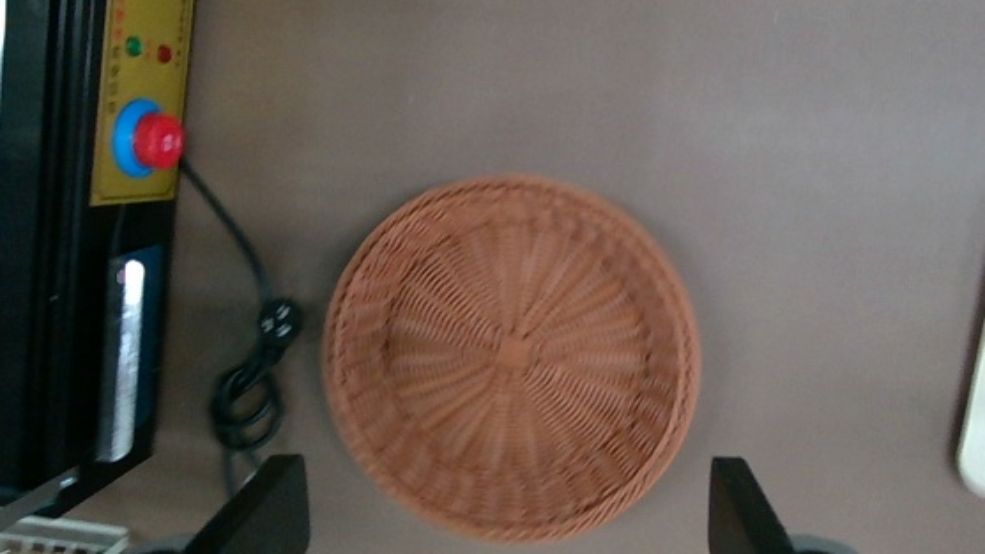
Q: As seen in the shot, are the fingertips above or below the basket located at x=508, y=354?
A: below
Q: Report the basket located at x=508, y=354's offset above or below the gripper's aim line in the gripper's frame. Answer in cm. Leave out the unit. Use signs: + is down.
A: 10.4
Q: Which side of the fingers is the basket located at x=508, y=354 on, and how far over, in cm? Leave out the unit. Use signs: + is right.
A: -3.3
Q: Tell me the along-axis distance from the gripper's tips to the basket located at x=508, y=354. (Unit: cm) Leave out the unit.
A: 39.1
